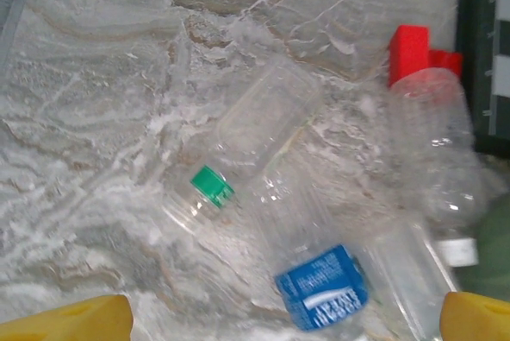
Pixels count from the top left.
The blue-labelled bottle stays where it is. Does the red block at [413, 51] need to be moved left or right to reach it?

Left.

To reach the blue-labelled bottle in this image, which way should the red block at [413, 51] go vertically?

Down.

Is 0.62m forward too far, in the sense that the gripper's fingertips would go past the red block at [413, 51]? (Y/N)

Y.

